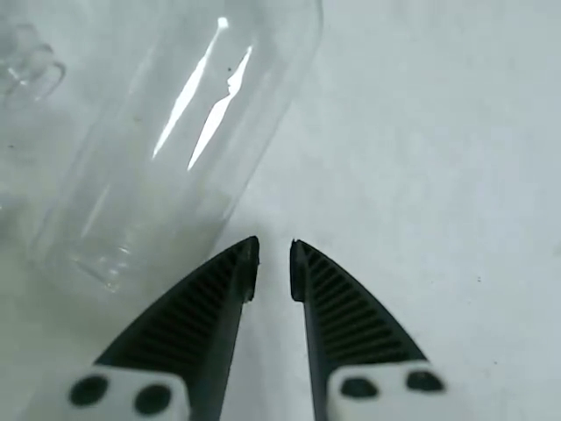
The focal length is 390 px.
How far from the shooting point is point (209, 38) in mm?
135

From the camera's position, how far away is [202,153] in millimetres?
138

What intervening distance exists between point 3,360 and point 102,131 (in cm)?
8.5

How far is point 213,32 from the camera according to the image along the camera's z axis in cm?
13.5

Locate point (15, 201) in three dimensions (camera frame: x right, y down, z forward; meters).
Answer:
(-0.090, -0.003, 0.130)

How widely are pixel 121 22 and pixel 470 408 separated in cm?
14.4

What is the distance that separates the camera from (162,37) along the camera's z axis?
0.133 m

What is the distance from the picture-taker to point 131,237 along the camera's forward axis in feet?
0.446

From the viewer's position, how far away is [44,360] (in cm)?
13.5

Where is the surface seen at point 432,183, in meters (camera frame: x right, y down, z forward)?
(0.055, -0.010, 0.151)

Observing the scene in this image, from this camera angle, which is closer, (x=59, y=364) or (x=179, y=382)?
(x=179, y=382)

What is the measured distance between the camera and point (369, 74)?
0.144 metres

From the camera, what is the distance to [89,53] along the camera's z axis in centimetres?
13.0

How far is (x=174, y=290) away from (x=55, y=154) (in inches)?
2.57

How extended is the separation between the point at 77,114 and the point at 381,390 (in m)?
0.123
